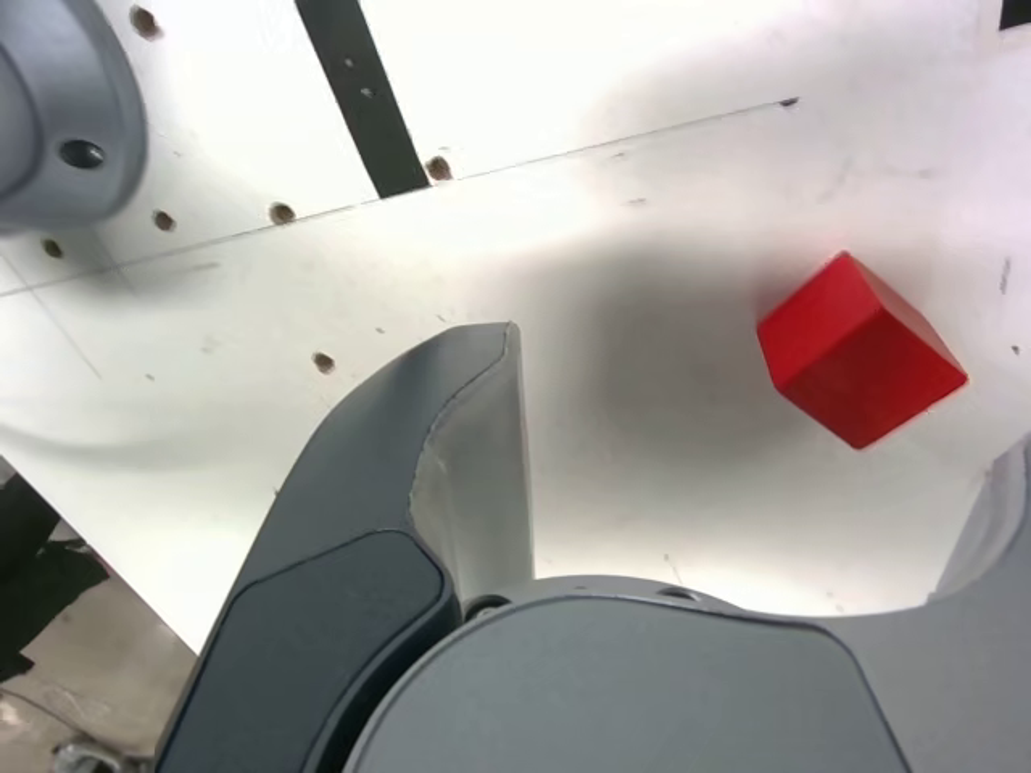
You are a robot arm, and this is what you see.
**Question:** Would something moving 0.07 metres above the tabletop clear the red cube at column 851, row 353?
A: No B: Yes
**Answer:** B: Yes

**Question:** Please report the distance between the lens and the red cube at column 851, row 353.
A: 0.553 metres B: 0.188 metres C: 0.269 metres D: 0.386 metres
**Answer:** B: 0.188 metres

